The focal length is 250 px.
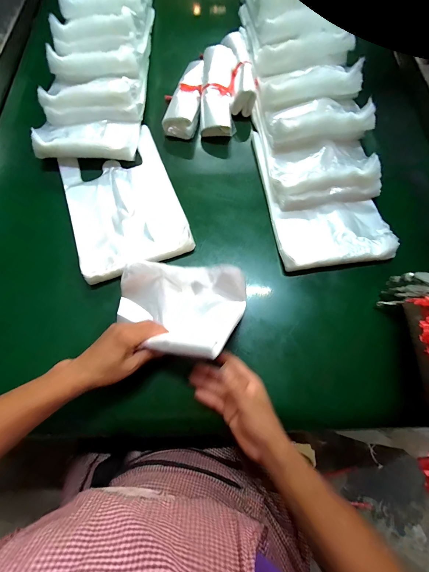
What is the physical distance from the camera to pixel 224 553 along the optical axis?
0.692 feet

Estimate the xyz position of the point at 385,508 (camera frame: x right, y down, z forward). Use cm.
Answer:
(57.9, 75.3, 84.7)

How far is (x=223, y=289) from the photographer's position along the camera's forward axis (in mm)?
402

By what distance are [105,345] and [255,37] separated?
29.29 inches

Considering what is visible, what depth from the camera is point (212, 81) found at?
53.9 cm

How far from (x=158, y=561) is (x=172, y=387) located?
8.17 inches

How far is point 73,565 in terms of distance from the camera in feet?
0.62

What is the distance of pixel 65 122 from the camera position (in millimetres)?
511

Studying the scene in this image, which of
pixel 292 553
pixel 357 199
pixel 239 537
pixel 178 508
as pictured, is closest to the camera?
pixel 239 537

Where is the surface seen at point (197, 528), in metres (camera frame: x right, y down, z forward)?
(-0.015, 0.223, 0.231)

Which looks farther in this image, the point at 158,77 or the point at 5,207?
the point at 158,77

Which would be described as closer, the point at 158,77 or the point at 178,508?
the point at 178,508

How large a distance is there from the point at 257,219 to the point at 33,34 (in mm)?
805

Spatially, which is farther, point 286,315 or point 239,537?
point 286,315

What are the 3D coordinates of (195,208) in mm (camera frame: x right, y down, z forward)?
(-37, -146, 475)

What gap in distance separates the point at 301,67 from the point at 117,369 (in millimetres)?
681

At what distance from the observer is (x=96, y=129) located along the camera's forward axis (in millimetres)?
500

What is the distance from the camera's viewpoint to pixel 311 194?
45.5 centimetres

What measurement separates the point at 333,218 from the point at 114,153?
43.3cm

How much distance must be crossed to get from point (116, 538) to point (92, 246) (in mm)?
387

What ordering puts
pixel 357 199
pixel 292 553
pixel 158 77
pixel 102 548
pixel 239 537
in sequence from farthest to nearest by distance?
1. pixel 158 77
2. pixel 357 199
3. pixel 292 553
4. pixel 239 537
5. pixel 102 548

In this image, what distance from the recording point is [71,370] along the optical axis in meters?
0.31

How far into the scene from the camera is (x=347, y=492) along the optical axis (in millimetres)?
863
